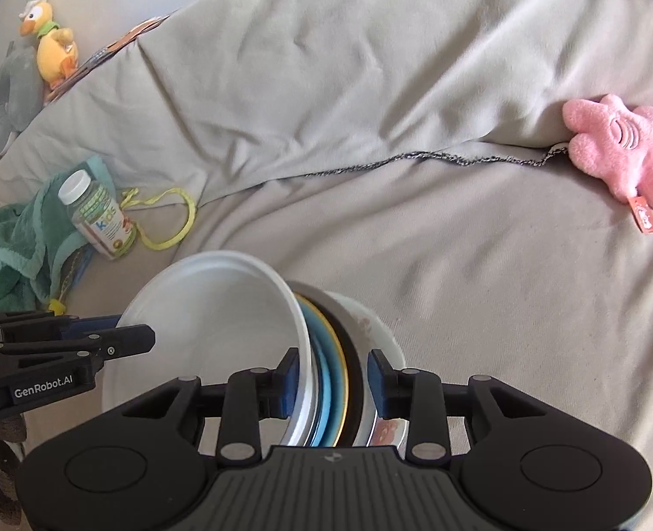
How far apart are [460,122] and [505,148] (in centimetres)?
7.4

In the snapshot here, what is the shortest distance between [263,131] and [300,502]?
1.521 ft

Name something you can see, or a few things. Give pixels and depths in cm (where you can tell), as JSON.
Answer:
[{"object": "patterned white plate", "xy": [372, 330]}, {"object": "duck toy", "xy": [50, 47]}, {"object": "white bowl", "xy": [206, 316], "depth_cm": 17.8}, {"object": "green cloth", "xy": [15, 247]}]

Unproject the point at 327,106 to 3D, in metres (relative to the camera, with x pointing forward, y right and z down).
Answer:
(0.385, 0.000, -0.205)

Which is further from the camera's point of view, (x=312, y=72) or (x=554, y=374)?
(x=312, y=72)

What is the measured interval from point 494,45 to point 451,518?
402 millimetres

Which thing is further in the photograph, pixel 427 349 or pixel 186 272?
pixel 427 349

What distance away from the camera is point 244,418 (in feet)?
0.22

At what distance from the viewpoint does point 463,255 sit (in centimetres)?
29.3

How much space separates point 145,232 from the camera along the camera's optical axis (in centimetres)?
49.6

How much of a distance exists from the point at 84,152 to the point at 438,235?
0.66m

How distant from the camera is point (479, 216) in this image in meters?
0.31

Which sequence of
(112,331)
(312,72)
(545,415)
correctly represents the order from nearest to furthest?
(545,415) < (112,331) < (312,72)

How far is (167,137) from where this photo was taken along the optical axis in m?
0.47

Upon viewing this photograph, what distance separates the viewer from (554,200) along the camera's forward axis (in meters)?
0.30

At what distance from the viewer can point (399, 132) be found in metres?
0.38

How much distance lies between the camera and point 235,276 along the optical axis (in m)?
0.17

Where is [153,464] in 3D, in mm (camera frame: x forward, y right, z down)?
(47, -33, 37)
